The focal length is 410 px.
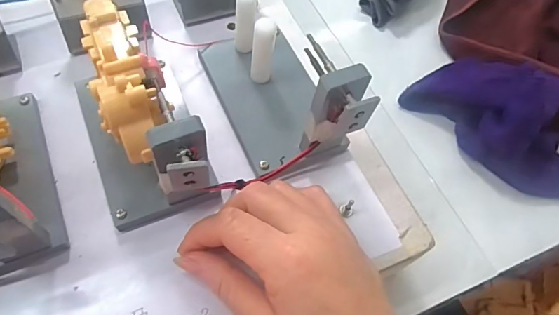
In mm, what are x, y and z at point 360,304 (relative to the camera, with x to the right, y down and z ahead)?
(40, 74, 209)

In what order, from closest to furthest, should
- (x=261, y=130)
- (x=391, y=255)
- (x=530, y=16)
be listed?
(x=391, y=255) → (x=261, y=130) → (x=530, y=16)

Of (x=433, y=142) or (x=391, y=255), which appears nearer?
(x=391, y=255)

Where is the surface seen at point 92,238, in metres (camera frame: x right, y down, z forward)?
(-0.117, 0.051, 0.249)

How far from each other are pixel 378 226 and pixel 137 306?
0.159 metres

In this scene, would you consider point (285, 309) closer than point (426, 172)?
Yes

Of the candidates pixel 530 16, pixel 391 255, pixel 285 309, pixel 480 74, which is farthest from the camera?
pixel 530 16

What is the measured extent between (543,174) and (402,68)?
15.9 centimetres

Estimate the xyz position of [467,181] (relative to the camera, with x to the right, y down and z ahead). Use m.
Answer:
(0.164, 0.022, 0.382)

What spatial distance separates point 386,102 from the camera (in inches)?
16.22

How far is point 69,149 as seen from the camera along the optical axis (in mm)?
277

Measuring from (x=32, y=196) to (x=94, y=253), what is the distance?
5.6 cm

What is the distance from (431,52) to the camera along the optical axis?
1.474ft

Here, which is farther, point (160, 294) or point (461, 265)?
point (461, 265)

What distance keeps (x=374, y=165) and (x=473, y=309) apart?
0.326 m

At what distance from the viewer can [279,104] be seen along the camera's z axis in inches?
11.98

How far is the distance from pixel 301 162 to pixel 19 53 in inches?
9.10

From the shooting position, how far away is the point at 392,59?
444 millimetres

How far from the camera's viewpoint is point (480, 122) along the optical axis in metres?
0.370

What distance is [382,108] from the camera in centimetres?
40.9

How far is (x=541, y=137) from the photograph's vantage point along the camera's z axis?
0.373 meters

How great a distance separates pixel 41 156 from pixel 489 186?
0.364 metres

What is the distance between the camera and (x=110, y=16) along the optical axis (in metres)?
0.232
